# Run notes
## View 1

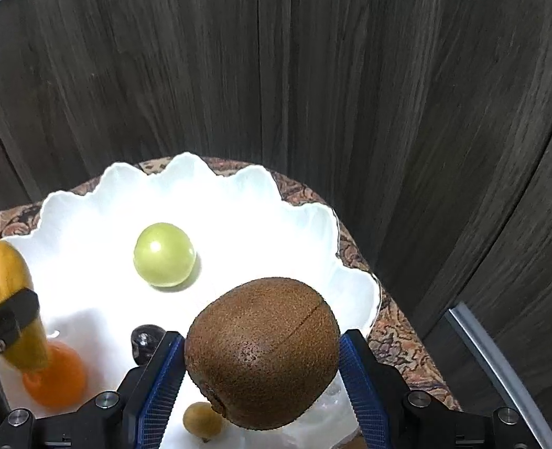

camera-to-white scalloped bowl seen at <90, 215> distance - 0.244 meters
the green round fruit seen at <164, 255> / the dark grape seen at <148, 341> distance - 0.061 meters
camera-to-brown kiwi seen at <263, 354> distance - 0.095 meters
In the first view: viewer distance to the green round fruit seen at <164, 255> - 0.216 meters
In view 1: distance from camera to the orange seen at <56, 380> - 0.151 meters
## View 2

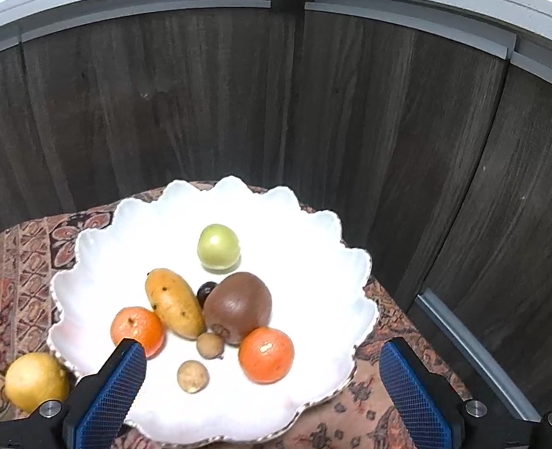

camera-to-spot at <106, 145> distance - 0.469 meters
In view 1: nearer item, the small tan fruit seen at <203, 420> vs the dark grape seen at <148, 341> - the small tan fruit
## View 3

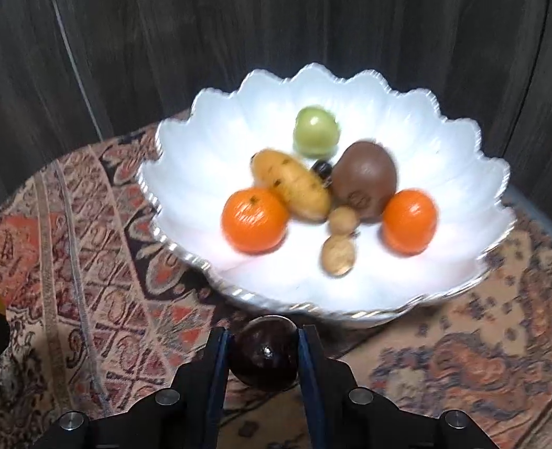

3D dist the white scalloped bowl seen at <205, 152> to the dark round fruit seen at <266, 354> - 0.223 meters
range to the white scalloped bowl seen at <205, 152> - 0.289 meters
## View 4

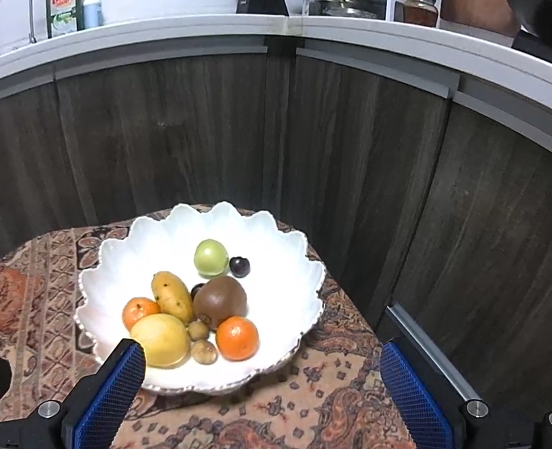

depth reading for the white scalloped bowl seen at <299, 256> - 0.403 meters
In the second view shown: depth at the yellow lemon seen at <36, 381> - 0.181 meters
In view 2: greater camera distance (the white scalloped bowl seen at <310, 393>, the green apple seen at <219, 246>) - the green apple
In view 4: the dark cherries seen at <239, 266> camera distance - 0.425 meters
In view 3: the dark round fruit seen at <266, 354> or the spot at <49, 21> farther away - the spot at <49, 21>
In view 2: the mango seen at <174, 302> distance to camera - 0.258 meters
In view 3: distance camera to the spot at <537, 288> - 0.204 meters
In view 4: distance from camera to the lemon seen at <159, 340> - 0.285 meters
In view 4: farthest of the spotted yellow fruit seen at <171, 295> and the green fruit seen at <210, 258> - the green fruit
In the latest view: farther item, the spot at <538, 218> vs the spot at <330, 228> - the spot at <330, 228>
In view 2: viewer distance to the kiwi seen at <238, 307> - 0.252 meters
